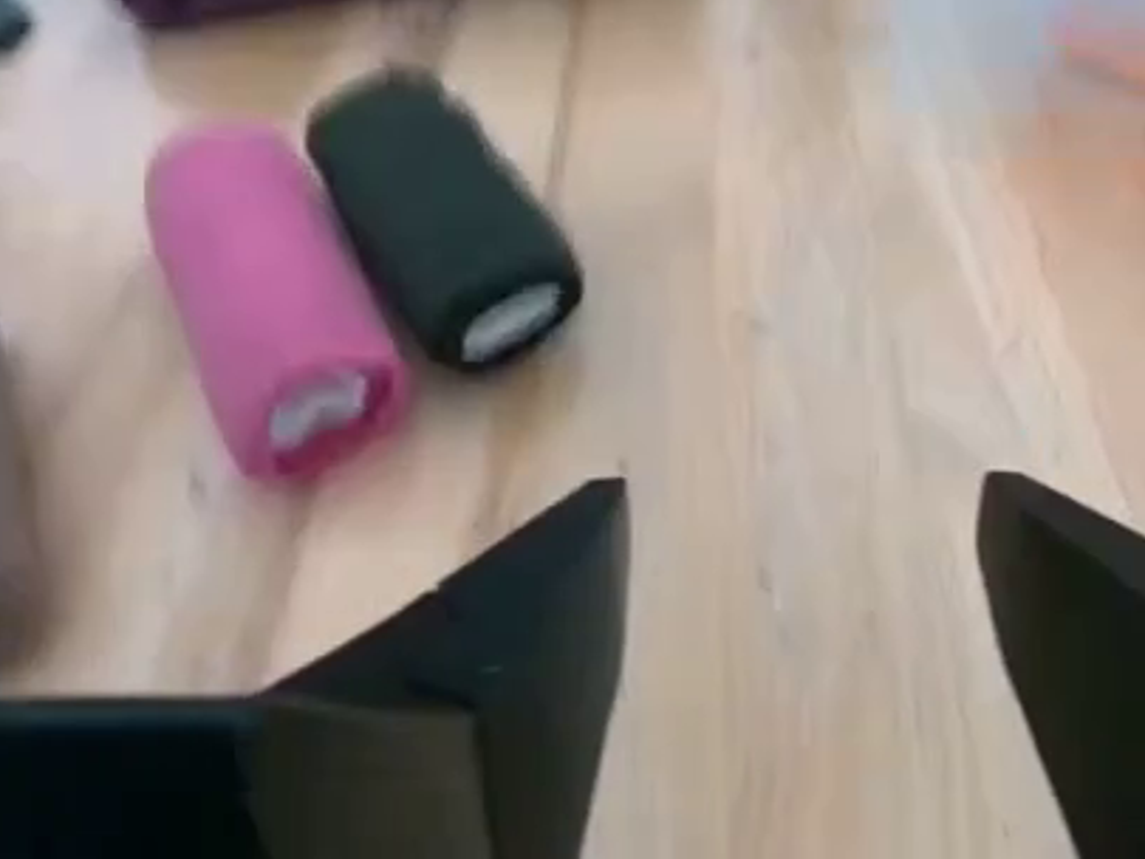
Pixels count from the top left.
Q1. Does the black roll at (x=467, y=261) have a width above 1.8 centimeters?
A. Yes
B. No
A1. A. Yes

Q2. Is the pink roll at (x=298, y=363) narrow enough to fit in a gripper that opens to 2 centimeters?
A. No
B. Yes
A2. A. No

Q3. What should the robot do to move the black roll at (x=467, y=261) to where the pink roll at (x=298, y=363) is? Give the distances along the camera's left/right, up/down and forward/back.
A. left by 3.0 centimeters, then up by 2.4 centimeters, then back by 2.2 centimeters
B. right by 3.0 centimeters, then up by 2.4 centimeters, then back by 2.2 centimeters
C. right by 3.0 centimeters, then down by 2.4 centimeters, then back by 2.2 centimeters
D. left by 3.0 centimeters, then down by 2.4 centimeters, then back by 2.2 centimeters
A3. D. left by 3.0 centimeters, then down by 2.4 centimeters, then back by 2.2 centimeters

